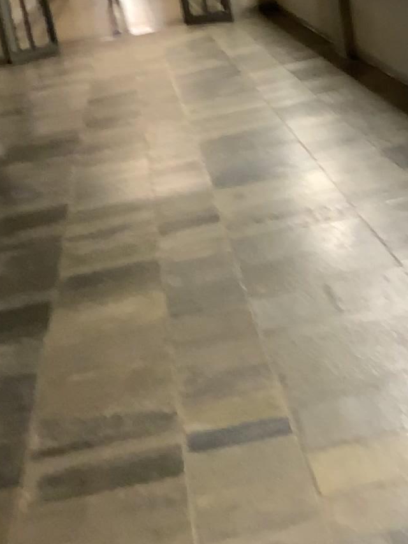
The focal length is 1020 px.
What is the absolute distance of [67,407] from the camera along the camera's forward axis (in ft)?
10.6

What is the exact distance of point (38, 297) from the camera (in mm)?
4242

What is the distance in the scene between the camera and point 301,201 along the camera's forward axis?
15.5 feet

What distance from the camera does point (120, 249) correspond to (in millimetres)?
4601

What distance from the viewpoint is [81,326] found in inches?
152

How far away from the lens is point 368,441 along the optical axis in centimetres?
271

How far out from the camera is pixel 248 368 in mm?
3248

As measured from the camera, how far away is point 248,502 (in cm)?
255

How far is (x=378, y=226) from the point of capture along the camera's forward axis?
4271 mm
